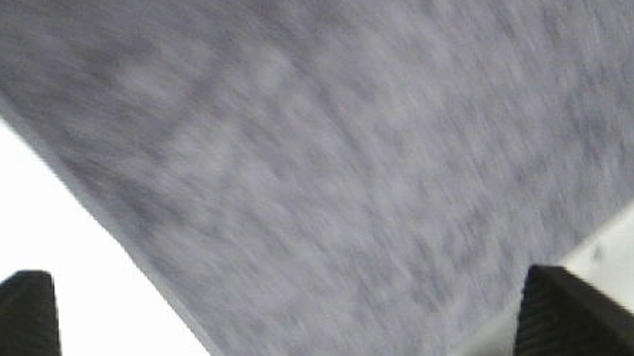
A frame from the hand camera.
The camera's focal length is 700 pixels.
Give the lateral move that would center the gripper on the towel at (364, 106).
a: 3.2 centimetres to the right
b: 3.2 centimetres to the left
a
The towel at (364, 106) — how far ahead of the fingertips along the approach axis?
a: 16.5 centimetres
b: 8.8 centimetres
a
